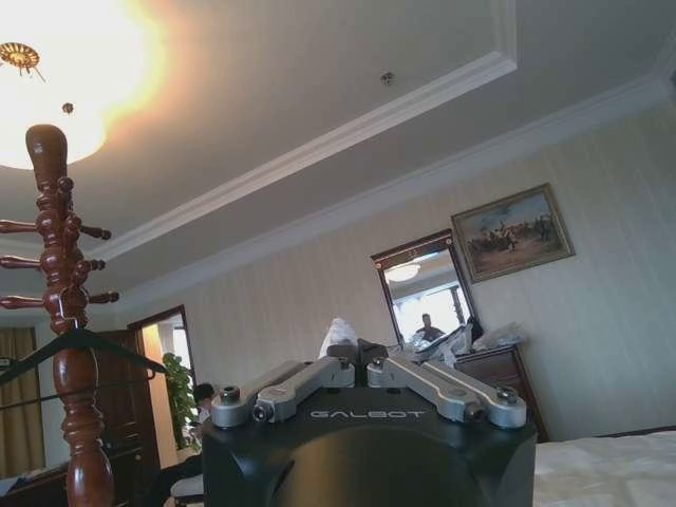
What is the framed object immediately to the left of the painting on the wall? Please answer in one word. Mirror
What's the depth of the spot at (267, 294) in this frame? Somewhere near 4.33 metres.
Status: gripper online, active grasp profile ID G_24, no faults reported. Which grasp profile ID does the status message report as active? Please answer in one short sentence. The active grasp profile ID is G_24.
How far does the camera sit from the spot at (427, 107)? I'd estimate 2.78 metres.
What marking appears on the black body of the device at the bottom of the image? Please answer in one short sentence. The word "GALBOT" is marked on it in light capital letters.
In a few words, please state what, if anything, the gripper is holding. Nothing is visibly held.
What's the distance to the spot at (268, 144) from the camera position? 2.96 metres or so.
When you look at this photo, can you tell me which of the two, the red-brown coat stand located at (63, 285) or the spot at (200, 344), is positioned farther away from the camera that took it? Looks like the spot at (200, 344).
